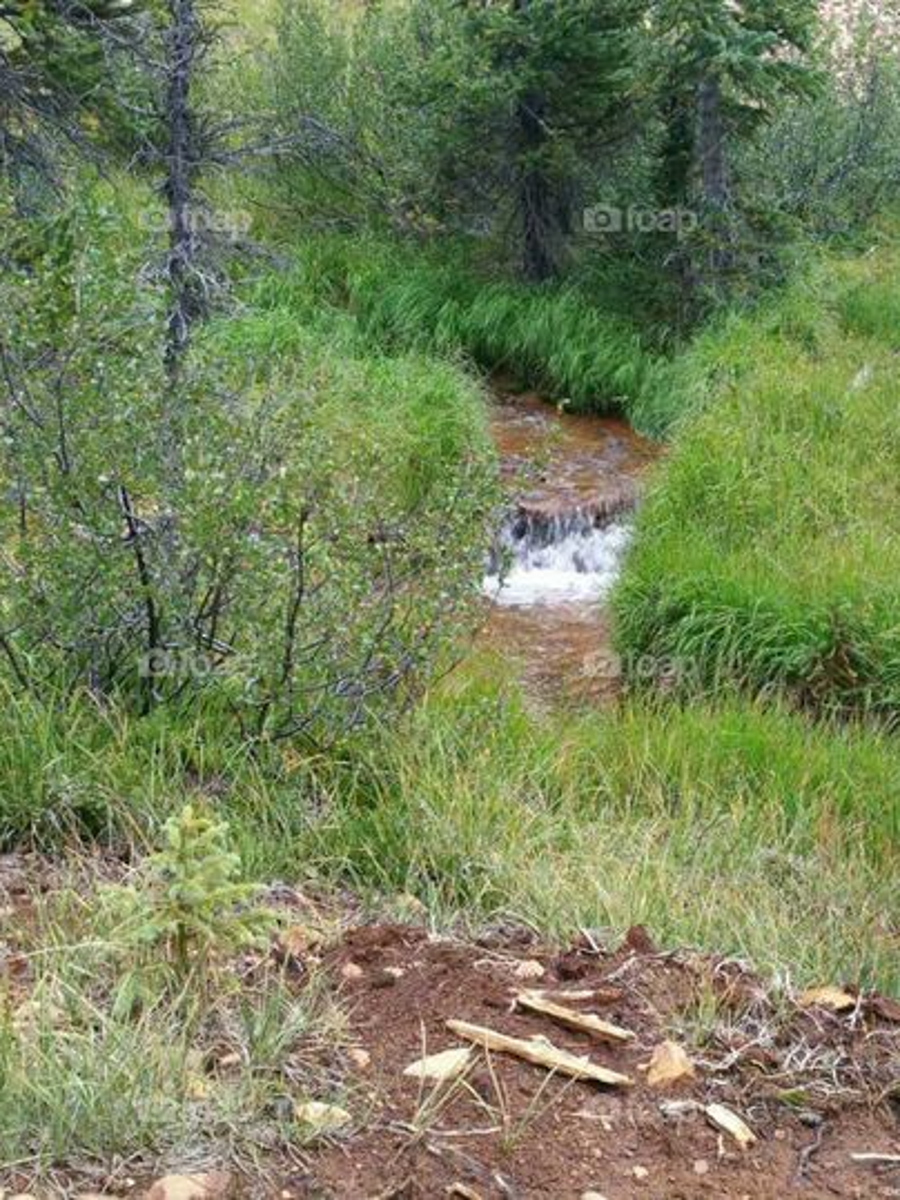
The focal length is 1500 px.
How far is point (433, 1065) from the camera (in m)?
3.44
